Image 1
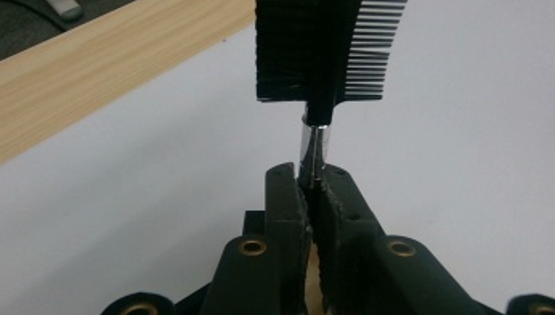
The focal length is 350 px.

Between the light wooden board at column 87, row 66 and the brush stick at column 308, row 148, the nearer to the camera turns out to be the brush stick.
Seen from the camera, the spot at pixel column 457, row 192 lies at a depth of 0.247m.
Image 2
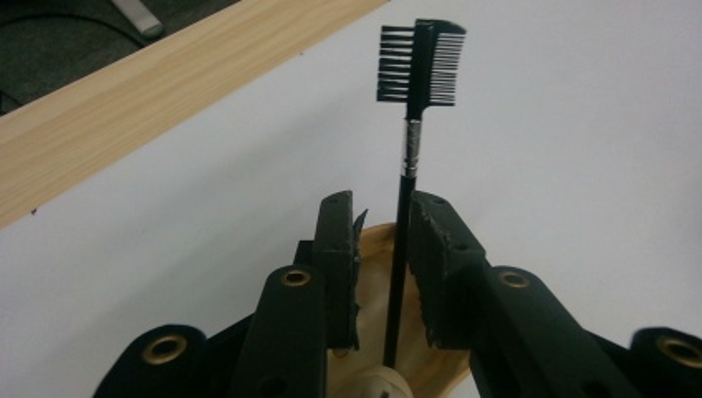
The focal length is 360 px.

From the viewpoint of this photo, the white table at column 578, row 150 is 0.265m away.
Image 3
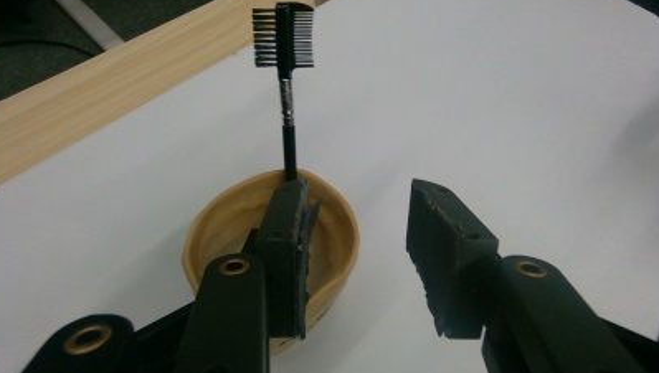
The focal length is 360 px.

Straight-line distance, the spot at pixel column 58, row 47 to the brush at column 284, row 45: 1.367m.
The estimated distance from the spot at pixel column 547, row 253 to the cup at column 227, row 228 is 0.221m.
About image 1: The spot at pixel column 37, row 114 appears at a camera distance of 0.248m.
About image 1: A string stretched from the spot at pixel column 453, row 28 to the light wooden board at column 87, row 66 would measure 0.320m.
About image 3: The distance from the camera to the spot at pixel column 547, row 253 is 0.253m.
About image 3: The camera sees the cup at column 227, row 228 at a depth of 0.180m.
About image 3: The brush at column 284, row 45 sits 0.147m from the camera.
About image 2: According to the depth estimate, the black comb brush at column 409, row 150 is 0.098m from the camera.
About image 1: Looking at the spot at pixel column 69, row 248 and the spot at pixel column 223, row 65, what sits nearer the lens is the spot at pixel column 69, row 248.
